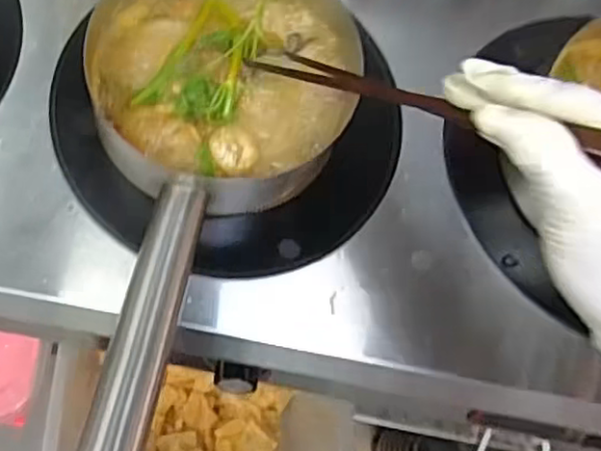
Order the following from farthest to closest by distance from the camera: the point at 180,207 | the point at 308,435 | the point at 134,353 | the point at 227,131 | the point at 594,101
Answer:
the point at 308,435 > the point at 227,131 > the point at 180,207 > the point at 134,353 > the point at 594,101

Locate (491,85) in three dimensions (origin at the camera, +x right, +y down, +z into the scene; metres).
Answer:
(0.081, -0.064, 0.308)

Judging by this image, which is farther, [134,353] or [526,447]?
[526,447]

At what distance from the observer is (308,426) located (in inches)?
36.00

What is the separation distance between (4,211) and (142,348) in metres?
0.372

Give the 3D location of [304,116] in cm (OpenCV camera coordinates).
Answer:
(0.1, -8.6, 51.3)

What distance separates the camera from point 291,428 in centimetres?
92.4

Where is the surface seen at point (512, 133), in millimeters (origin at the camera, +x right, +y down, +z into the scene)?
(83, -40, 290)

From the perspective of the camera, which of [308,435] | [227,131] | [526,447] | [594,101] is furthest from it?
[526,447]

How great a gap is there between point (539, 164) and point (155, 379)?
22.6 centimetres

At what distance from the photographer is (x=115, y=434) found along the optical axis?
0.352 m

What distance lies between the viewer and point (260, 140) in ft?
1.648

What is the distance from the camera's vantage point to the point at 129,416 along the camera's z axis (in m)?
0.360

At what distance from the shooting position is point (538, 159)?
29.1 cm

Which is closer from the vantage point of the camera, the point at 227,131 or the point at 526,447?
the point at 227,131

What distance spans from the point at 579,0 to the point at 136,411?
0.648 m

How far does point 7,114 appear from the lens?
64.7 centimetres

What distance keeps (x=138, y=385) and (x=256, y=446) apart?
52.2 cm

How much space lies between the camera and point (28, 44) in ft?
2.092

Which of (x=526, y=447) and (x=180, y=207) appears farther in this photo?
(x=526, y=447)

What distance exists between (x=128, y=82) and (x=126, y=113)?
0.090 feet

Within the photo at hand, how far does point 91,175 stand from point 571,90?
349 millimetres

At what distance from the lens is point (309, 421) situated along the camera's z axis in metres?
0.914
